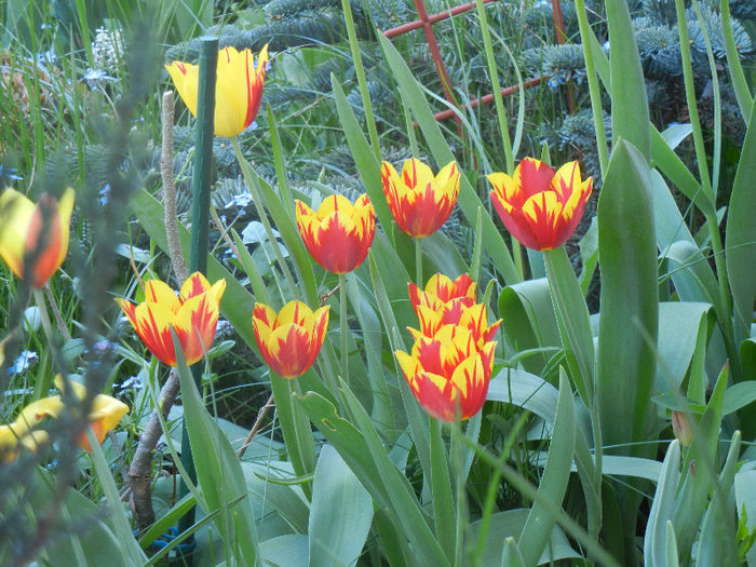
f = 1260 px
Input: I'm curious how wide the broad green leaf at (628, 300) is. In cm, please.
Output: Around 4.4 centimetres
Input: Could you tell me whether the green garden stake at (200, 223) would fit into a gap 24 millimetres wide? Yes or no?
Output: Yes
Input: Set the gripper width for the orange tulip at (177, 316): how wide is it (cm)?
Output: Around 5.9 centimetres
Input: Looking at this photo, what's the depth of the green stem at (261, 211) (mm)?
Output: Around 962 millimetres
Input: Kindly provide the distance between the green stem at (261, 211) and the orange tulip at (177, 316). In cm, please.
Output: Around 14.9 centimetres
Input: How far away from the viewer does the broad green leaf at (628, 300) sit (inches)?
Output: Around 39.0 inches
